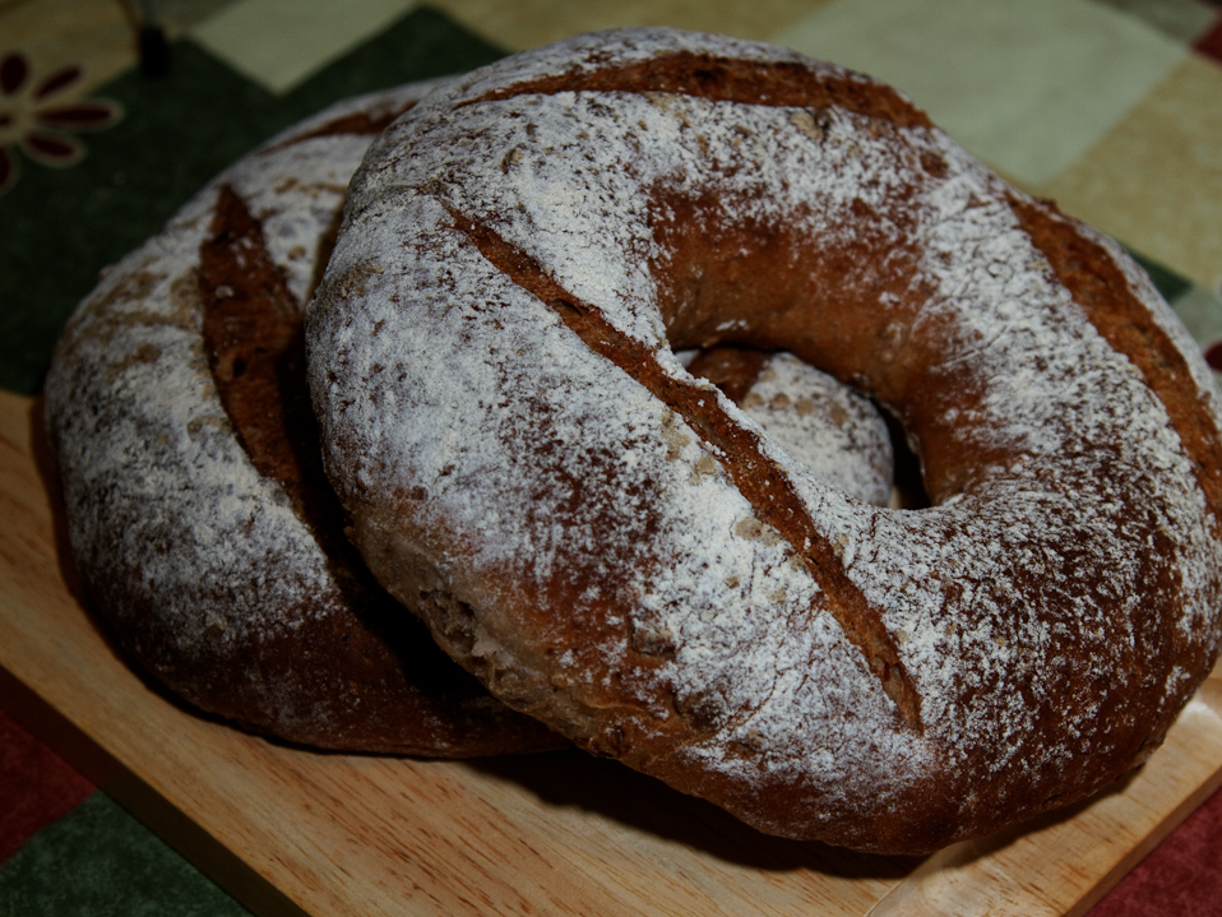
Q1. I want to know how far the round bread ring seen at <713, 518> is from the camera.
A1. approximately 44.3 centimetres

Q2. What's the depth of point <365, 606> in this frame?
A2. approximately 49.1 centimetres

Q3. So how far away from us is point <998, 226> in this picture?
A3. approximately 52.0 centimetres

Q4. Tell me the distance from the viewpoint to point <1032, 352>.
A4. approximately 50.6 centimetres

Q5. Depth reading at point <689, 695>?
A5. approximately 44.1 centimetres

Q6. What is the distance between the round bread ring seen at <713, 518> and point <1032, 352>, measured point to point?
A6. approximately 10.8 centimetres

